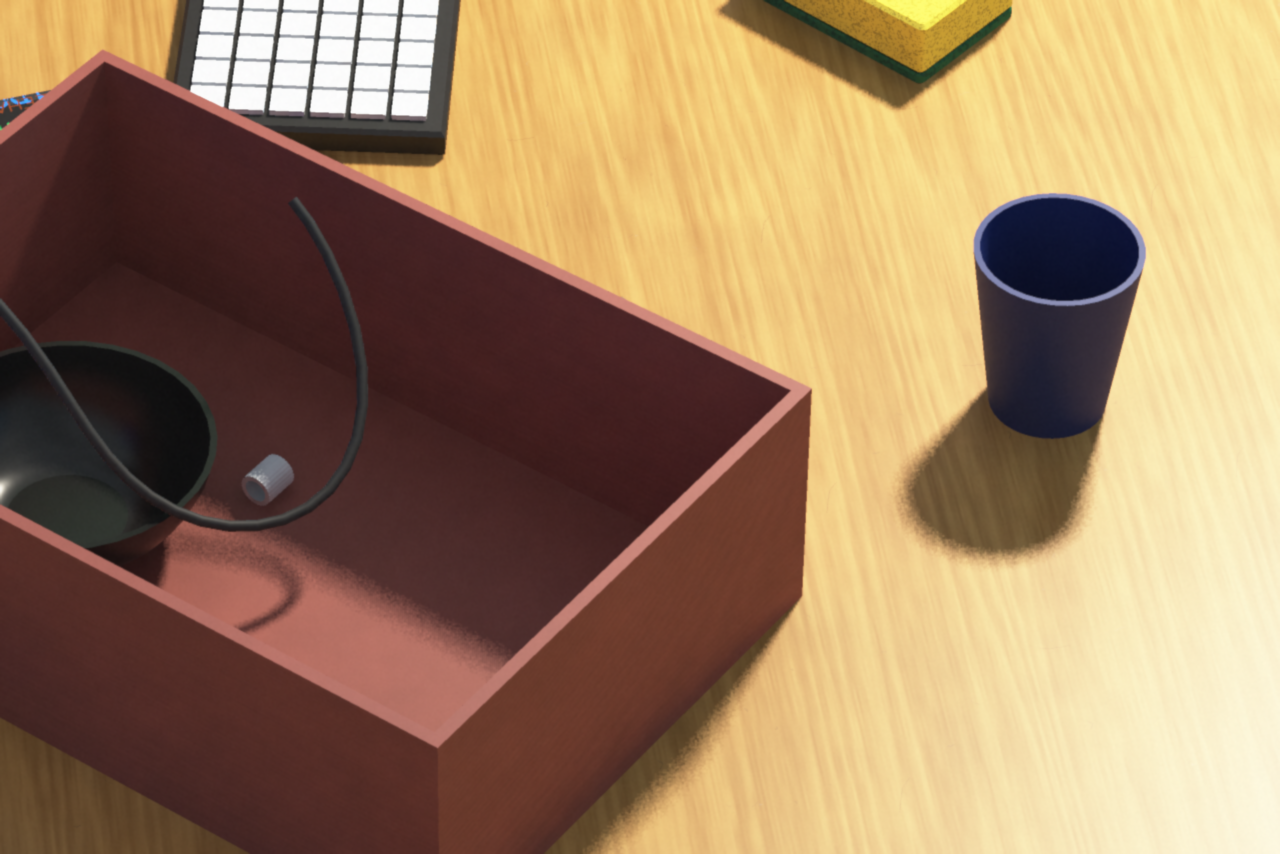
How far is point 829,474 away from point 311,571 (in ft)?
0.771

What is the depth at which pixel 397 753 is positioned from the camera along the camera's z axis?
231.3cm

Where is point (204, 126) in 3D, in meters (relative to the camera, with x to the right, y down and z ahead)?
(-0.191, -0.132, 2.589)

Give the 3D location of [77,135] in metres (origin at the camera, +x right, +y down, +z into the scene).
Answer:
(-0.249, -0.129, 2.613)

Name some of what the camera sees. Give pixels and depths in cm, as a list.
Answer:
- bowl (130, 425): 257.6 cm
- cap (267, 480): 255.8 cm

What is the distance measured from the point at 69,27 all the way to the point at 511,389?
0.375 metres

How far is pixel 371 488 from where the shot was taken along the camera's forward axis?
2576mm

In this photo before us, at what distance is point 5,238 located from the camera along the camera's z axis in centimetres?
259.8

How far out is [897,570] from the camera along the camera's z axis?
2547 millimetres

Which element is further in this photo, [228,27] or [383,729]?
[228,27]

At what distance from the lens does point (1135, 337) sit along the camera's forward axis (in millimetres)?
2662

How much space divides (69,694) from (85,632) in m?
0.044

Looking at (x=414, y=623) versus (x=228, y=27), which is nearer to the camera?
(x=414, y=623)

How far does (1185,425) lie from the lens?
2.618 metres

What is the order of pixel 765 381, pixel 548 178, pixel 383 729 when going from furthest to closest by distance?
pixel 548 178
pixel 765 381
pixel 383 729

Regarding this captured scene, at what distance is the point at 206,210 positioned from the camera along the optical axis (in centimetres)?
262.3

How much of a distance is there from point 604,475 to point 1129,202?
0.323 metres

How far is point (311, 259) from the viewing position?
8.521ft
